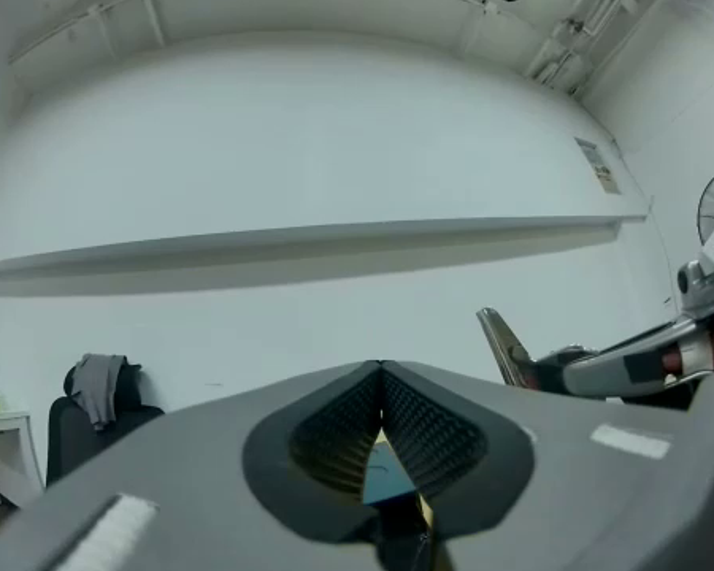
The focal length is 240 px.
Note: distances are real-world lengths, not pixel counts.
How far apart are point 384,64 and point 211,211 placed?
1422 millimetres

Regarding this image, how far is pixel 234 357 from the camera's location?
33.08 inches

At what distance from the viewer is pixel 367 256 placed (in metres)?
1.002

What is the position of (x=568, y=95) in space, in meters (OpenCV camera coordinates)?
(2.511, -2.225, 1.641)

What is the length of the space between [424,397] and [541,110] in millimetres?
2519

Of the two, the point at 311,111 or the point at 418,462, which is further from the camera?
the point at 311,111

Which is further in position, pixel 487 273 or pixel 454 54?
pixel 454 54

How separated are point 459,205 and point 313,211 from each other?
0.610 m

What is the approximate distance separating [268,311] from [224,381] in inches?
11.97

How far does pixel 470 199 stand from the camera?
3.092 feet

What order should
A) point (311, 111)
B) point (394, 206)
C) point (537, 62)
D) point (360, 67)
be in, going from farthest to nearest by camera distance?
point (537, 62) → point (360, 67) → point (311, 111) → point (394, 206)

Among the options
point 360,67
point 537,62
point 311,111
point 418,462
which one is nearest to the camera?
point 418,462

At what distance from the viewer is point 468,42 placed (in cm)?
123.5

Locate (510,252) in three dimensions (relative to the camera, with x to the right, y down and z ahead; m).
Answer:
(0.811, -0.157, 1.106)

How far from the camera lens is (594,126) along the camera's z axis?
60.75 inches

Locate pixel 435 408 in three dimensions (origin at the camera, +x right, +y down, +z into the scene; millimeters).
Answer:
(26, 44, 78)

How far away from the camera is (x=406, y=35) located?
4.213ft

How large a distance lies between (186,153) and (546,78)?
10.745 feet

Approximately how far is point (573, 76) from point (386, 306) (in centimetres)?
336.2

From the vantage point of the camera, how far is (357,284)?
3.170ft

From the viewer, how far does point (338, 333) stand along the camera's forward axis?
0.909 metres

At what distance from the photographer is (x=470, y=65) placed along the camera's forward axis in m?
1.358

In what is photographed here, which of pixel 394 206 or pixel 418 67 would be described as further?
pixel 418 67
